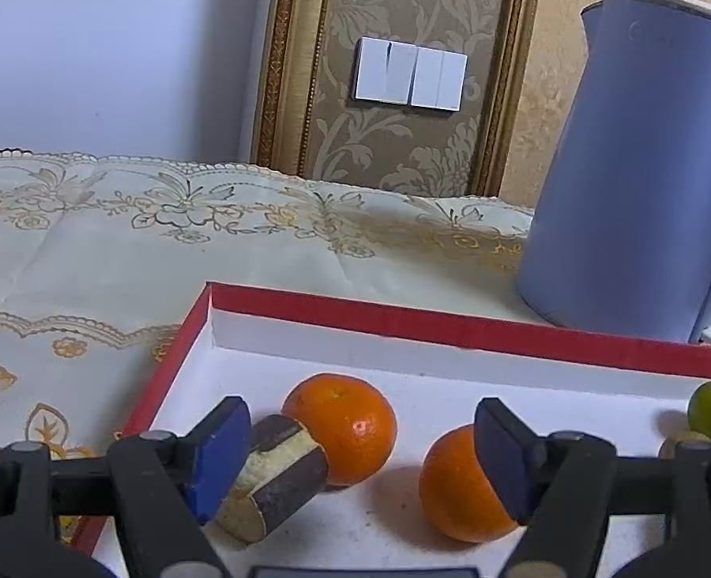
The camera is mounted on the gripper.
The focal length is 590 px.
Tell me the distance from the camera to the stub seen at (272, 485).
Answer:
Approx. 17.8 cm.
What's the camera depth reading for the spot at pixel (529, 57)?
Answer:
Approx. 93.5 cm.
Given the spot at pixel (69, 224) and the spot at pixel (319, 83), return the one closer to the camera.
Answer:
The spot at pixel (69, 224).
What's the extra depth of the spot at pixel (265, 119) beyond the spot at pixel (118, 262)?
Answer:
Approx. 42.3 cm.
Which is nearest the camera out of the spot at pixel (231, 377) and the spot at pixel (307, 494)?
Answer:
The spot at pixel (307, 494).
